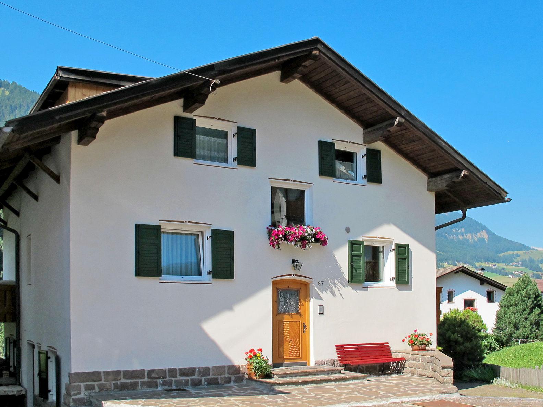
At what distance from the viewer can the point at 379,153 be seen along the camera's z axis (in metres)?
15.3

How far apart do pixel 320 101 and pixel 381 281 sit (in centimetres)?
446

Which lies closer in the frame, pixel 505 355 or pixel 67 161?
pixel 67 161

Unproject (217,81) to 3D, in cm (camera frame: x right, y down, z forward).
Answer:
(-99, -225, 1195)

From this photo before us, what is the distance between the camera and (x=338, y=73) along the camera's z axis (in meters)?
13.9

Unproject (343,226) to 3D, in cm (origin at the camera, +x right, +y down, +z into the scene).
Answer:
(162, 51, 1448)

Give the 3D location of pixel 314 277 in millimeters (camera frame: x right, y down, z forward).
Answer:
(923, 1594, 13893)

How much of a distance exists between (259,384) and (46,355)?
14.0 ft

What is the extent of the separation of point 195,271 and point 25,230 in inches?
210

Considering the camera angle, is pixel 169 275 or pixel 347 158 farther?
pixel 347 158

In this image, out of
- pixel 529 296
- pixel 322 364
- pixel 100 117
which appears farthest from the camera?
pixel 529 296

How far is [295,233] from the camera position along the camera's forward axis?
1319cm

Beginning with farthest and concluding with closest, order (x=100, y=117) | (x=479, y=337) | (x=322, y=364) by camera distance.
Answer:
(x=479, y=337), (x=322, y=364), (x=100, y=117)

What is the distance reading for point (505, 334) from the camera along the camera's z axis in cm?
3644

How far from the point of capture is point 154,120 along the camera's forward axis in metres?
12.3

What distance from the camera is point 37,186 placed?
14.0 meters

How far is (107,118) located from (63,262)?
8.77 ft

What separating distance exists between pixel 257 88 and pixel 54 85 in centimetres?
403

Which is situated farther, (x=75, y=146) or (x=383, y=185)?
(x=383, y=185)

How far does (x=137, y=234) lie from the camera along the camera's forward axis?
38.7 ft

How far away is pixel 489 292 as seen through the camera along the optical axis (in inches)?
1922

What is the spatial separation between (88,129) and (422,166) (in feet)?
27.4

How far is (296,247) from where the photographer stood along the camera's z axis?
13.6m
